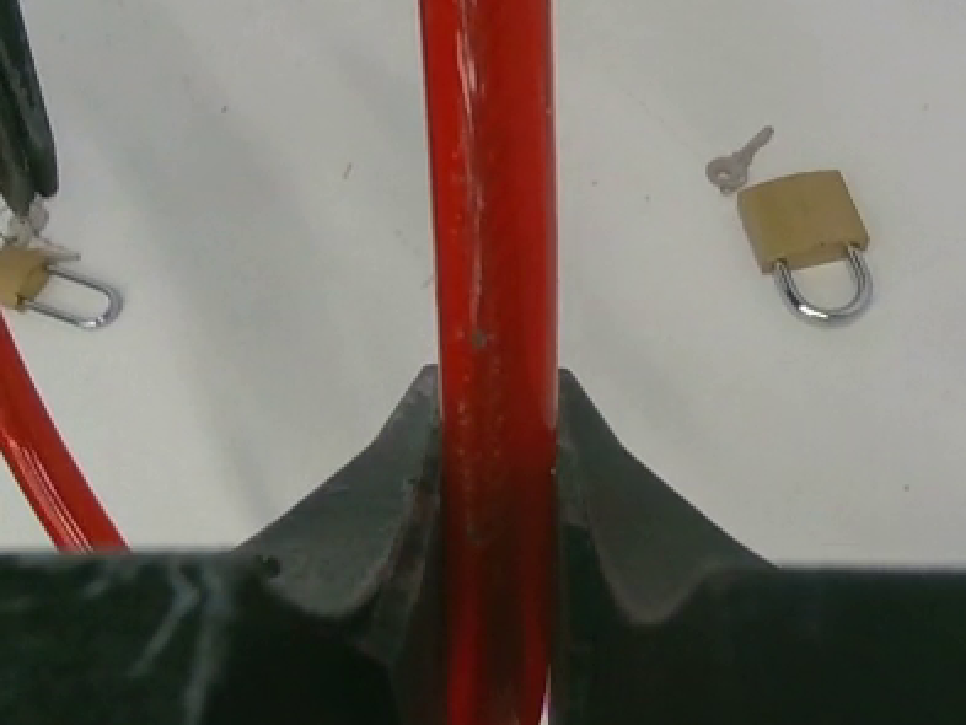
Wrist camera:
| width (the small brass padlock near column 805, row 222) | 0.047m |
